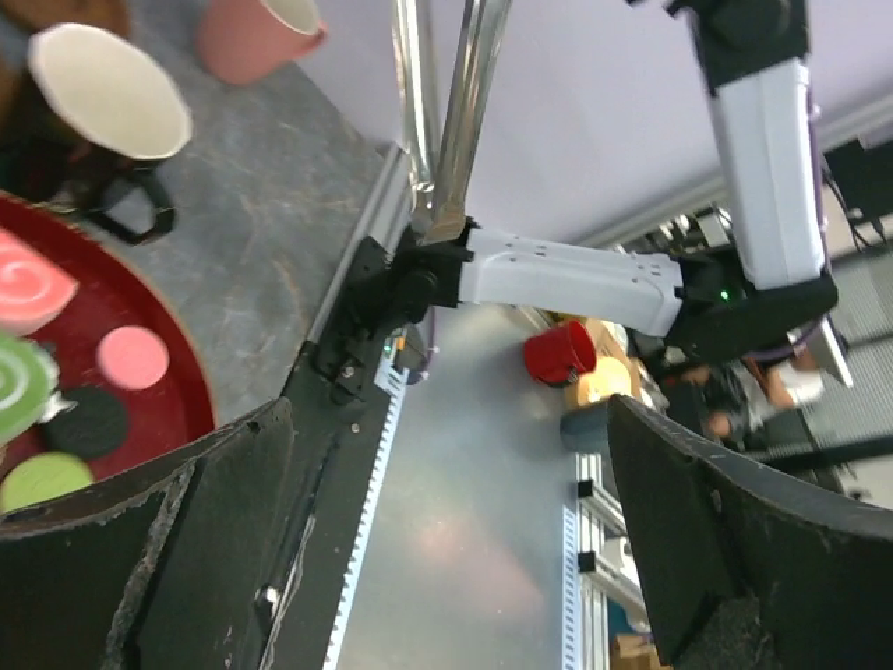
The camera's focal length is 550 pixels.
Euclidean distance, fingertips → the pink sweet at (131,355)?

312 millimetres

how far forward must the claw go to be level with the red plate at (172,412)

128 millimetres

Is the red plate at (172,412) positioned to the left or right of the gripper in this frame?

left

